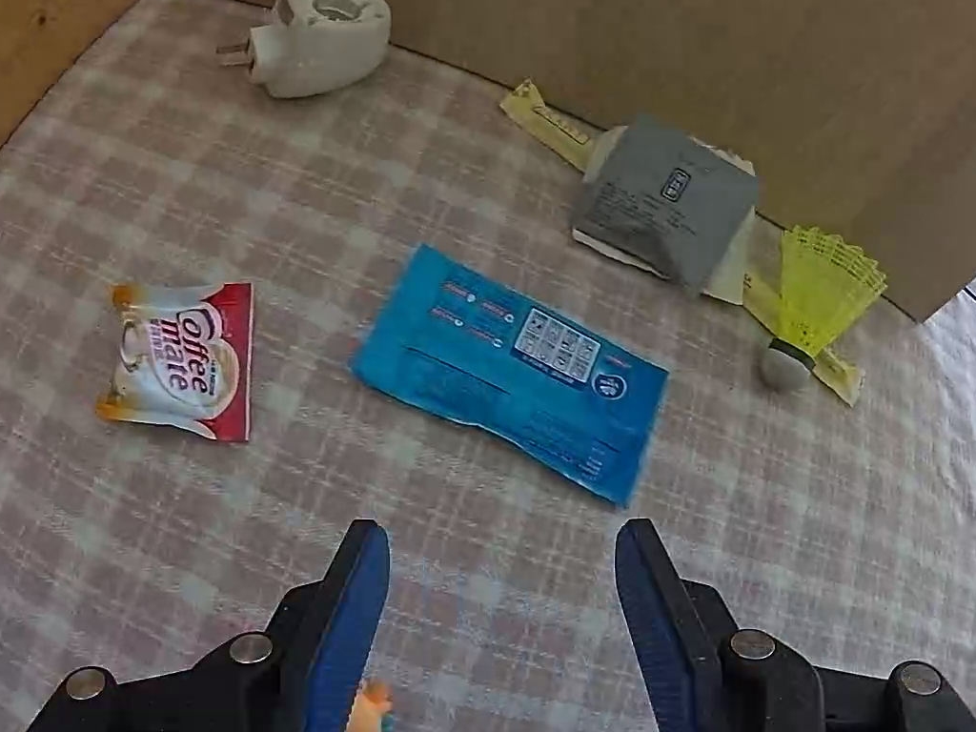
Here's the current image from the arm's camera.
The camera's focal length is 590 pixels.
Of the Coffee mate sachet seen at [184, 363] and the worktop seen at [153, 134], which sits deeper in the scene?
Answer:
The worktop
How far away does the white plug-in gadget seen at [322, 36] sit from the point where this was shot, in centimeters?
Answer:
22.4 cm
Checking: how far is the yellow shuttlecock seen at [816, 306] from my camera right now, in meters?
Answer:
0.261 m
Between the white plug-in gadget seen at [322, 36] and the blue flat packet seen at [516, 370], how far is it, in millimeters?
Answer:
176 mm
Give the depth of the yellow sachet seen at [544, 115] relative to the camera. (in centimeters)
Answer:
28.6 cm
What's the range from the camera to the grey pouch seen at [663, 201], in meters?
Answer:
0.265 m
